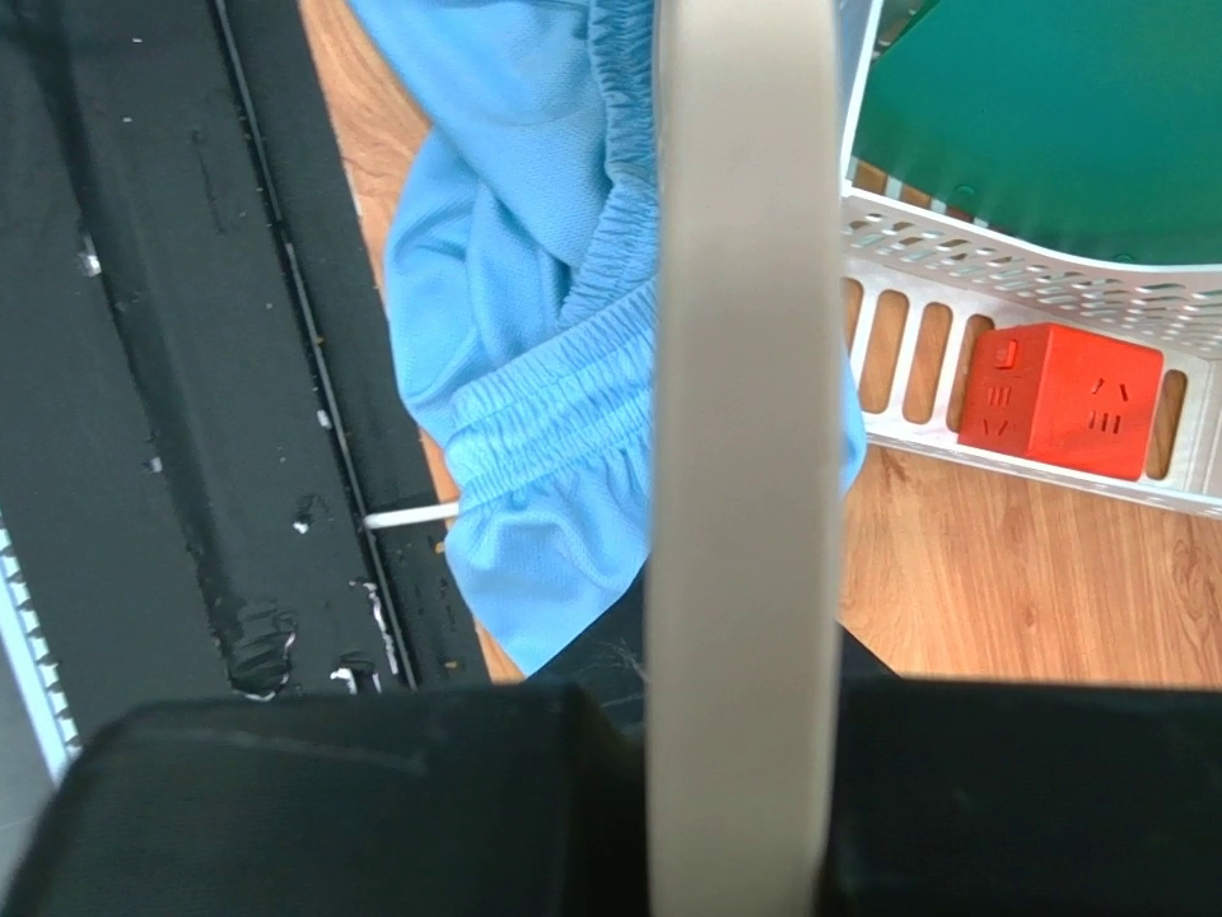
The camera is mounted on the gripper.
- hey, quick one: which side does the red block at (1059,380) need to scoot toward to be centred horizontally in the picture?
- left
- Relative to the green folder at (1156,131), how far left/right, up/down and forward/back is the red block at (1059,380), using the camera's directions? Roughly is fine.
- left 9 mm, down 79 mm, forward 63 mm
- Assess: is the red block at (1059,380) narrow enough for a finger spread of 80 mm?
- yes
